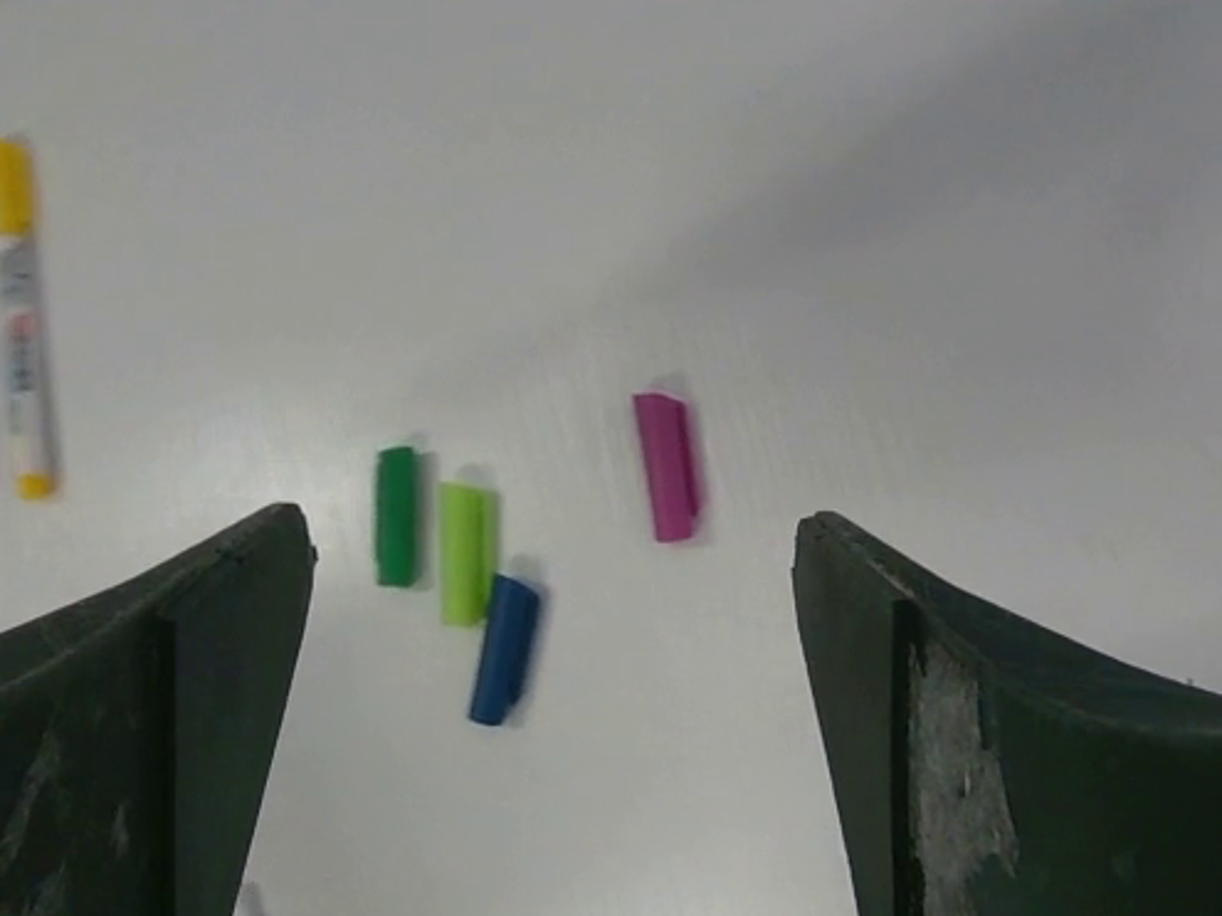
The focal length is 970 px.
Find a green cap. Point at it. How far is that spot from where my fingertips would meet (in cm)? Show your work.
Where the fingertips would meet: pixel (568, 522), depth ≈ 14.9 cm
Green cap: pixel (467, 512), depth ≈ 28.2 cm
Forward = object depth - fingertip depth = 28.2 - 14.9 = 13.3 cm
Right of the fingertips ≈ -3.2 cm
Down from the fingertips ≈ 1.2 cm
Total distance = sqrt(forward^2 + right^2 + down^2) = sqrt(13.3^2 + (-3.2)^2 + 1.2^2) = 13.7 cm
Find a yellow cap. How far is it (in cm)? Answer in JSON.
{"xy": [8, 161], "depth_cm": 36.4}
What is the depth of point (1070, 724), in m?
0.066
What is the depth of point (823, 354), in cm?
26.6
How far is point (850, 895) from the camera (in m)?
0.242
